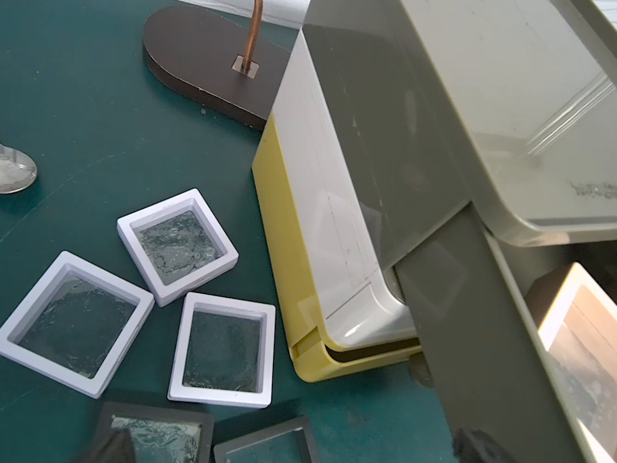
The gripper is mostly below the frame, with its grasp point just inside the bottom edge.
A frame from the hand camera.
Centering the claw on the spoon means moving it 21 cm to the left and 1 cm up.
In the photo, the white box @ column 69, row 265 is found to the left of the gripper.
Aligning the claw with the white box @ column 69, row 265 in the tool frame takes 15 cm to the left and 4 cm down.
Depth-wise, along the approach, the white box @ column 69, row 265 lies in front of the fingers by 16 cm.
